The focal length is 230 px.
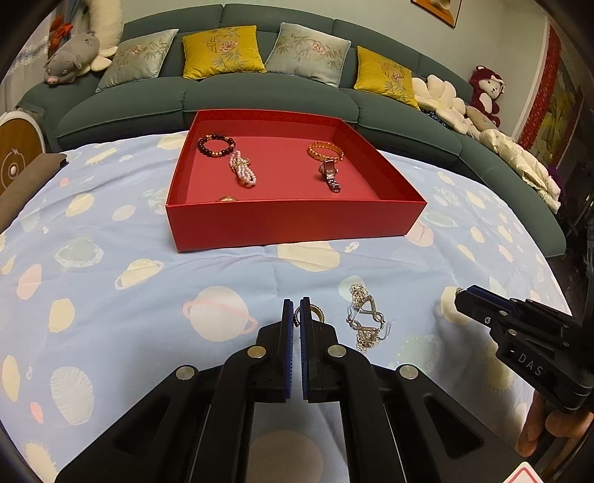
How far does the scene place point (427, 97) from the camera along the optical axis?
43.14 inches

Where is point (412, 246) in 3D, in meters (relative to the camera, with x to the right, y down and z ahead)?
(0.127, -0.004, 0.235)

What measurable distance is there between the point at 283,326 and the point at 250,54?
128.2cm

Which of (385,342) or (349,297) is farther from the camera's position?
(349,297)

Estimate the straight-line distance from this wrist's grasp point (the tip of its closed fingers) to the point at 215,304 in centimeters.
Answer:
6.2

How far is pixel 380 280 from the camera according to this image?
0.19 m

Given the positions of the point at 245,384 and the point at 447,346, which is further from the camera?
the point at 447,346

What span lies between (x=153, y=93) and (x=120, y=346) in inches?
37.45

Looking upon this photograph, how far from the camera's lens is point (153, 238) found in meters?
0.18

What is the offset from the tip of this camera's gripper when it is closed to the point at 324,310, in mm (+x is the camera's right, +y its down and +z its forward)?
(20, 10, 35)

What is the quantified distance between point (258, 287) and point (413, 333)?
0.13 metres

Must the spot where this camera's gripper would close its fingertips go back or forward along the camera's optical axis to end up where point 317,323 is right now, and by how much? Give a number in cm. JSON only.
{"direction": "back", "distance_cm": 2.9}

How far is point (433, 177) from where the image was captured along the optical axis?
393 mm

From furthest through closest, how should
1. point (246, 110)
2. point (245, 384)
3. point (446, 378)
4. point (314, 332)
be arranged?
point (246, 110) → point (446, 378) → point (314, 332) → point (245, 384)

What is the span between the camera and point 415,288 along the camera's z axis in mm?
195

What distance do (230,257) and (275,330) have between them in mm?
98

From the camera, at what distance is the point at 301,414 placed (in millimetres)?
114

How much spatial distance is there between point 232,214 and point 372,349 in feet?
0.46

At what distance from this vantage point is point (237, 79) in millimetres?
745

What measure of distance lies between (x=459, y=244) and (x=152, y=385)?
1.181ft

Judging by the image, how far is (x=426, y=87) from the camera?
1.10 metres

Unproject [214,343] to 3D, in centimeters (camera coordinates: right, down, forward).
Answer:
(-5.5, 6.0, 13.4)

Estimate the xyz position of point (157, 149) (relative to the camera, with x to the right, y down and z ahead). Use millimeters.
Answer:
(-210, -151, 275)

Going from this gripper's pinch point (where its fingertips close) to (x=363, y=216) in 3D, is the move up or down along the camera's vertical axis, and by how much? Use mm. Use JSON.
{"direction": "up", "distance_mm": 64}

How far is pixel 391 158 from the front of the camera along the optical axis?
1.290 ft

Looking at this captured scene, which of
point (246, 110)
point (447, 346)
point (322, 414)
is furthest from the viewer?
point (246, 110)

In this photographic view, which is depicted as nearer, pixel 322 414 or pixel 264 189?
pixel 322 414
